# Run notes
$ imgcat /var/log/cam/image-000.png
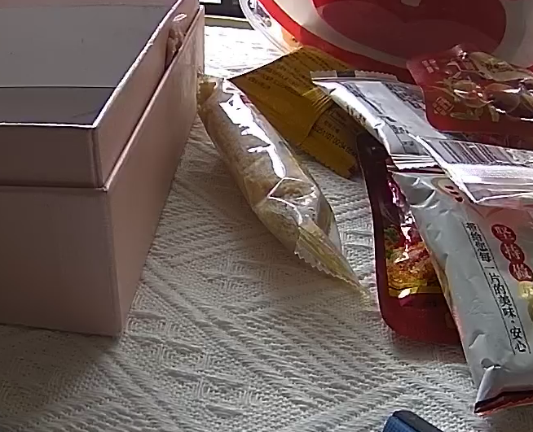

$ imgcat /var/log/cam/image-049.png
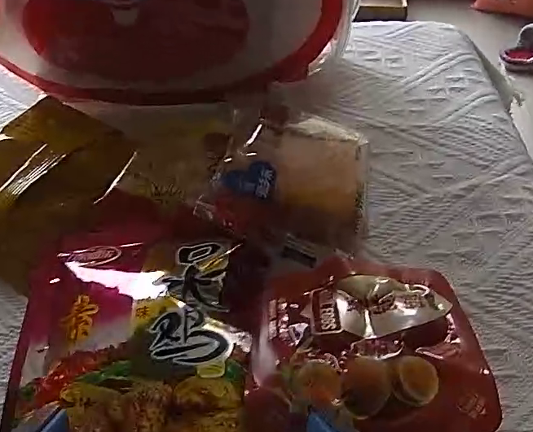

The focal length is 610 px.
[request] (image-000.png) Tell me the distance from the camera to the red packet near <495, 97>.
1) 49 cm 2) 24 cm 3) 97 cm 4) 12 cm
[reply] 2
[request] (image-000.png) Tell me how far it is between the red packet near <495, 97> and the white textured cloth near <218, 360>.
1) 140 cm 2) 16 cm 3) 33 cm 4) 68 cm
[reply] 2
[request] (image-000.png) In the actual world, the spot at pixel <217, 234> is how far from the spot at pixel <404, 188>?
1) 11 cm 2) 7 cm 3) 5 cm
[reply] 2
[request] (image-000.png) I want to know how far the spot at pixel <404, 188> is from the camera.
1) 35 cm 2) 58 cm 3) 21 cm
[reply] 3
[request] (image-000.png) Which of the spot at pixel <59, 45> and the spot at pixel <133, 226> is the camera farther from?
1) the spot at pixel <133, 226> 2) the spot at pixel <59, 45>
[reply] 2
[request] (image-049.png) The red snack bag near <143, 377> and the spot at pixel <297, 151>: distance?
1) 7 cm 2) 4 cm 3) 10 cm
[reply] 3
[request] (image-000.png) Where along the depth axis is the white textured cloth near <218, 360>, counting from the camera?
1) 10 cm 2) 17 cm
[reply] 2
